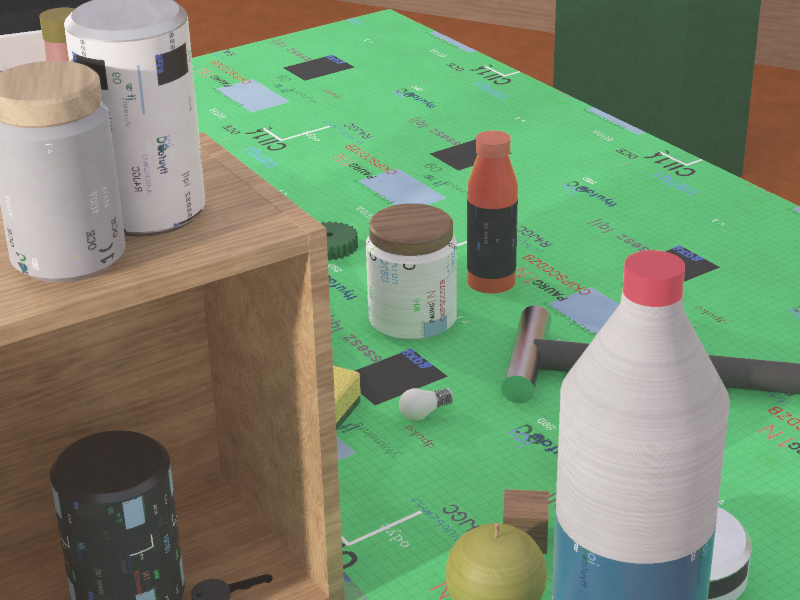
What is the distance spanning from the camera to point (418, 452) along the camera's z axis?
1134 mm

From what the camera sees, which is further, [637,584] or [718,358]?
[718,358]

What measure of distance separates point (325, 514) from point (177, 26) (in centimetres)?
32.6

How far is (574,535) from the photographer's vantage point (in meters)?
0.800

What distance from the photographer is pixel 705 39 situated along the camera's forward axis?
9.850 ft

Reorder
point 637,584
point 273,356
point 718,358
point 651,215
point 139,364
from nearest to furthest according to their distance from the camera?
point 637,584 < point 273,356 < point 139,364 < point 718,358 < point 651,215

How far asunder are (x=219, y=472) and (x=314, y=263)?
0.971 ft

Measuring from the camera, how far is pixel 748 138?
342.6cm

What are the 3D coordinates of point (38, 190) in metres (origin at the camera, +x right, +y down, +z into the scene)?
(-0.185, -0.056, 0.763)

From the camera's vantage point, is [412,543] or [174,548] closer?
[174,548]

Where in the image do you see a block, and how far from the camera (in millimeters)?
[528,513], 1019 millimeters

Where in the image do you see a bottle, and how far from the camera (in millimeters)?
[492,216], 1299 millimeters

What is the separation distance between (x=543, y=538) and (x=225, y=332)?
0.259 meters

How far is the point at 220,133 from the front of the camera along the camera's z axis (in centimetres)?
165.3

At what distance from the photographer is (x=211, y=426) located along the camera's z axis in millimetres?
1072

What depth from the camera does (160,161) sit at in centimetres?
81.8

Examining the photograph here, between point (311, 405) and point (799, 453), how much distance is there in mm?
419

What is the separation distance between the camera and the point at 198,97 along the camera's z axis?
174.3 cm

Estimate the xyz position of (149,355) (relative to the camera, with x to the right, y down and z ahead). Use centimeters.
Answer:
(-17.1, 3.8, 101.6)
